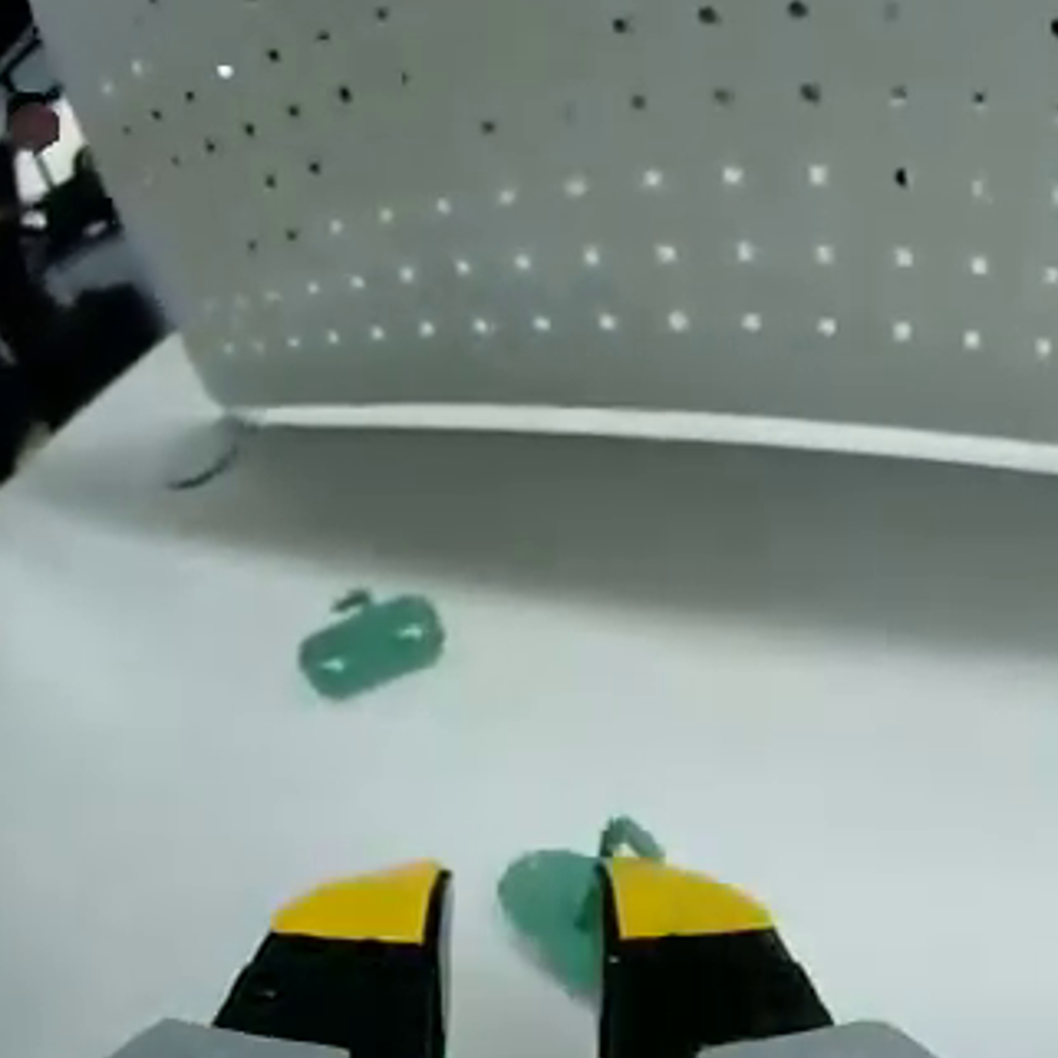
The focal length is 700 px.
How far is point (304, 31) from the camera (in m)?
0.191
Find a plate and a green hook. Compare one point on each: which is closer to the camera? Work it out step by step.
Plate: at (370, 644), depth ≈ 20.3 cm
Green hook: at (565, 911), depth ≈ 13.8 cm
Depths: 13.8 < 20.3
Closer to the camera: green hook
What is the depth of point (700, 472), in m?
0.245
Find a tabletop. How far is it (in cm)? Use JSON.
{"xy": [1036, 815], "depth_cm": 12.5}
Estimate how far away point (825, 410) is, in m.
0.228
